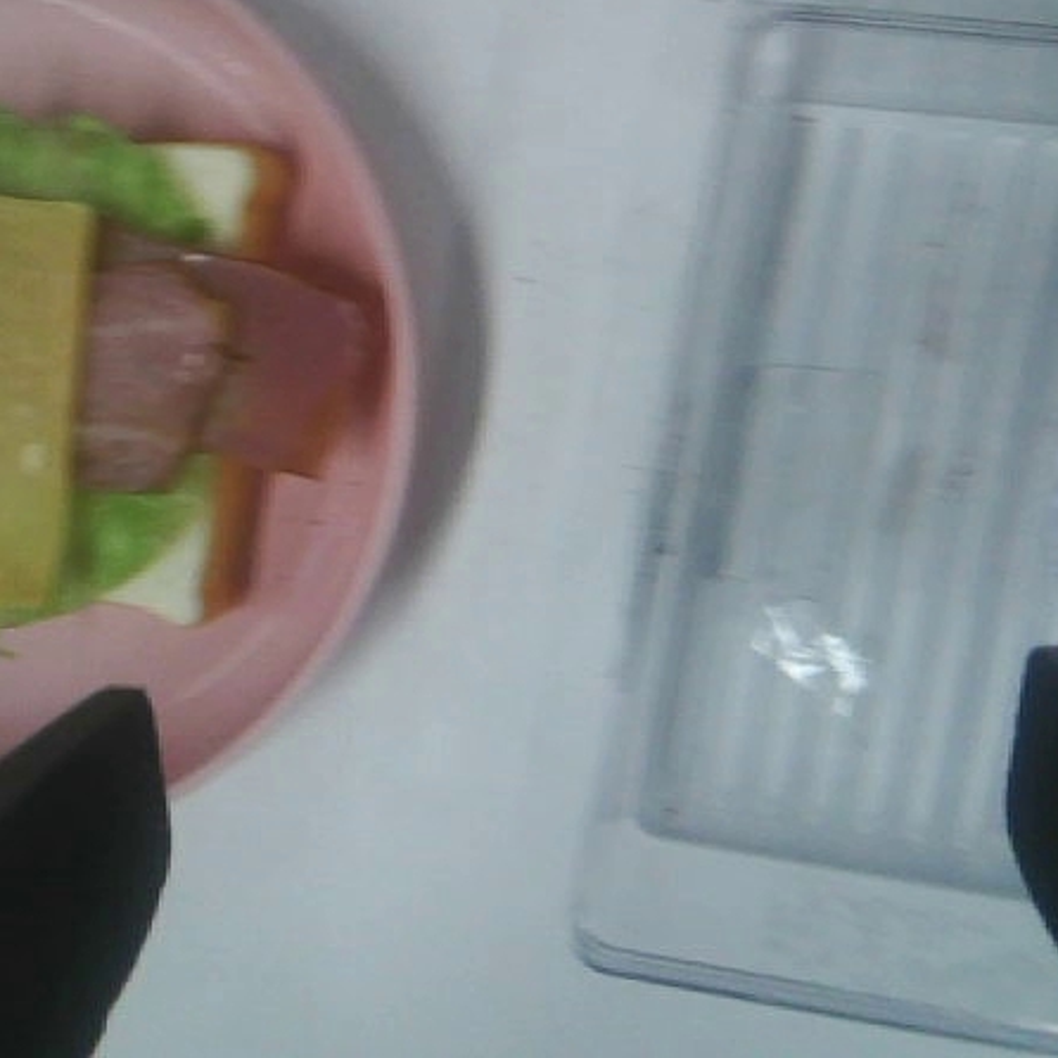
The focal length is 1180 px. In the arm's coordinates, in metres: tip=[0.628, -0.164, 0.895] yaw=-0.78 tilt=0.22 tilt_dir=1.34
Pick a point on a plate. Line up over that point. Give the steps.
Plate: at (55, 15)
Spot straight below the gripper: (628, 460)
Gap right in the image: about -0.135 m
Gap up in the image: about 0.098 m
Image right, in the arm's axes = (cos(yaw), sin(yaw)) = (cos(-0.78), sin(-0.78)) = (0.711, -0.703)
Image up, in the arm's axes = (-sin(yaw), cos(yaw)) = (0.703, 0.711)
Move = gap right * image right + gap up * image up = -0.135 * (0.711, -0.703) + 0.098 * (0.703, 0.711) = (-0.027, 0.165) m
Goal = tip + move = (0.628, -0.164) + (-0.027, 0.165) = (0.601, 0.001) m
Distance to move = sqrt((-0.027)^2 + 0.165^2) = 0.167 m
Lined up before the move (within 0.02 m)? 0.167 >= 0.02, so no
